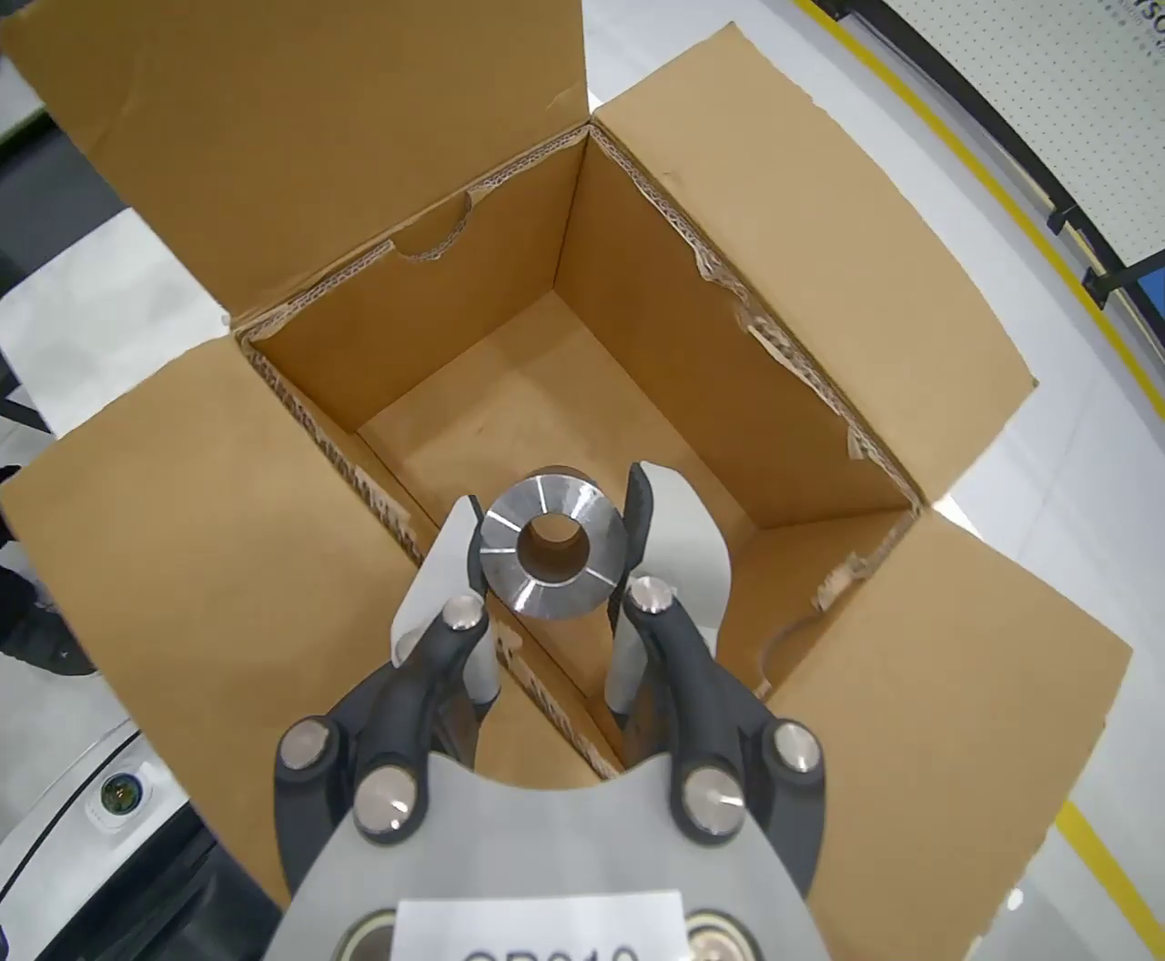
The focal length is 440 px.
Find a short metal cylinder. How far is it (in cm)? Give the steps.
Location: (556, 602)
Edge pixels: (552, 471), (552, 620)
Size in pixels = 620 - 471 = 149 px
Actual size ~ 3.8 cm
Depth = focal length * actual size / size in pixels = 440 * 3.8 / 149 = 11.2 cm
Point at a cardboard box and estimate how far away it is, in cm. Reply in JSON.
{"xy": [682, 300], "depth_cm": 29.3}
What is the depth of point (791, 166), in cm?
26.5
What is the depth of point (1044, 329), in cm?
144.7
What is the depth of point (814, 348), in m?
0.25
